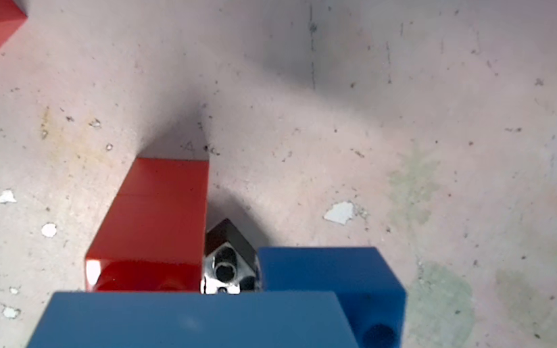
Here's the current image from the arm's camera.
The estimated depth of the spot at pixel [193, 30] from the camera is 17.8 cm.
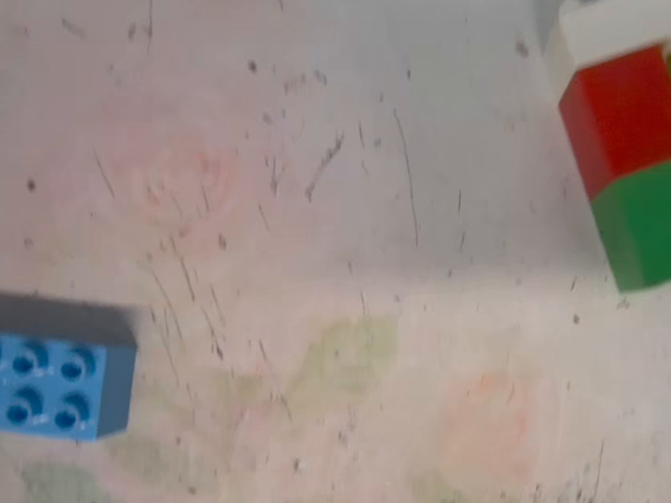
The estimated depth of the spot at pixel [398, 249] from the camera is 22.5 cm.
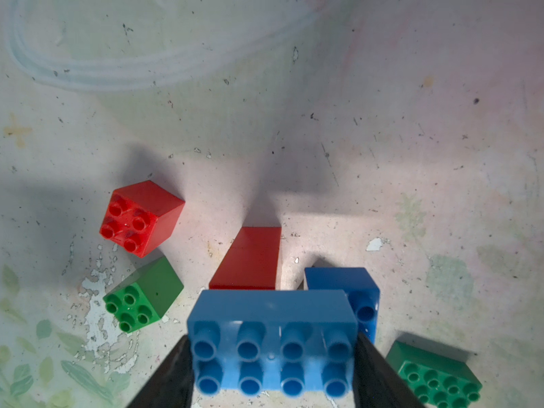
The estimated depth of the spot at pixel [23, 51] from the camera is 16.7 cm.
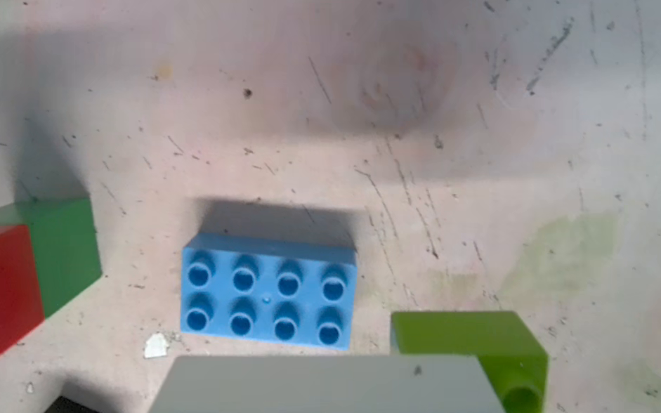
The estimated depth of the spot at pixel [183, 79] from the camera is 18.1 cm.
